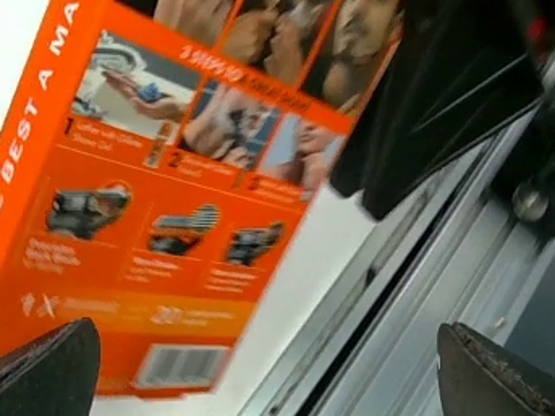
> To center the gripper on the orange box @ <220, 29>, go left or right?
Left
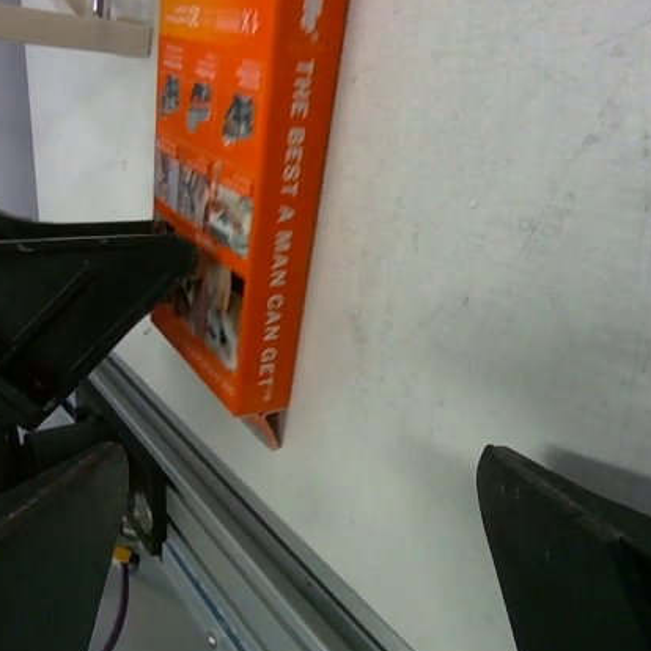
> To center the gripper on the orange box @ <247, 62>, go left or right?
Left
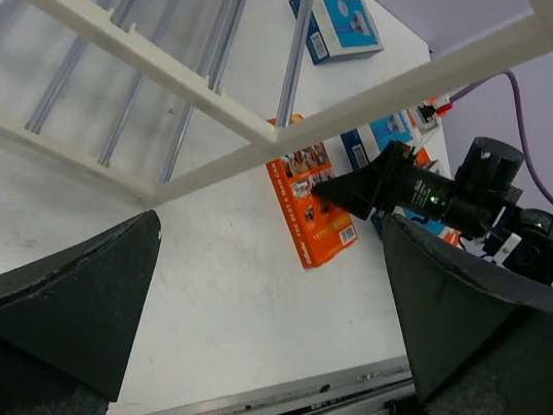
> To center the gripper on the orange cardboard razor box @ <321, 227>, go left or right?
Right
